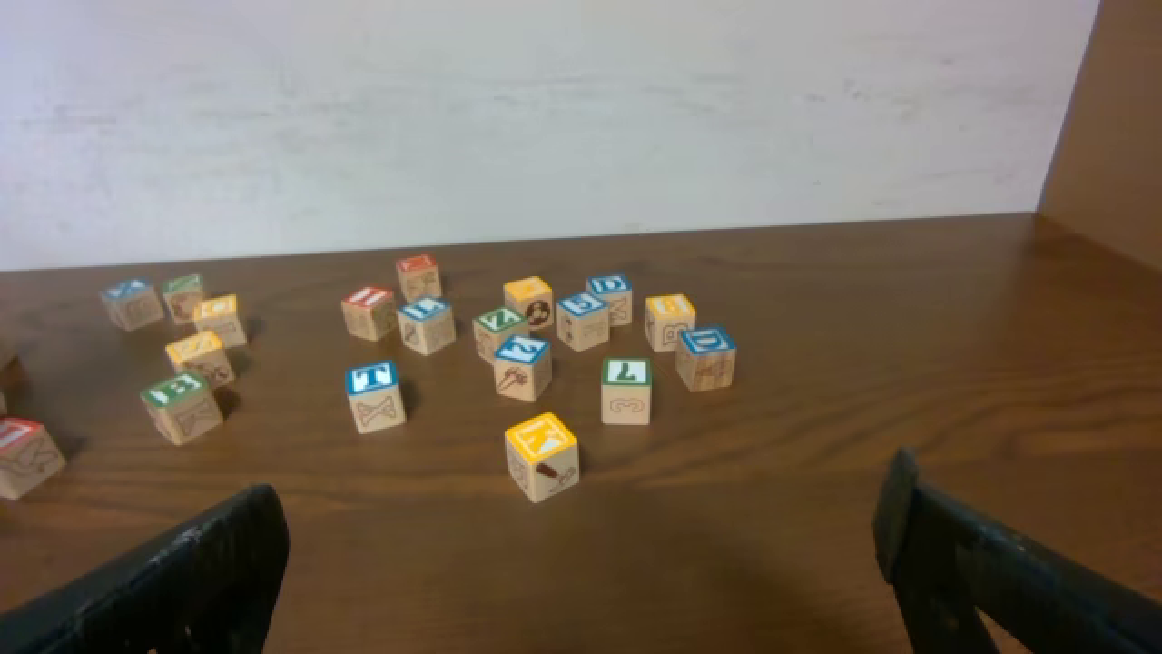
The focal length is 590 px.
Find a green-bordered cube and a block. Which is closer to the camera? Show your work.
Green-bordered cube: at (627, 373), depth: about 35.9 cm
Block: at (538, 442), depth: about 31.1 cm
Compare the depths: 31.1 < 35.9
Closer: block
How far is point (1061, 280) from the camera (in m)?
0.511
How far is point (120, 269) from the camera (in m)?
0.596
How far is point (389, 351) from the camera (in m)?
0.446
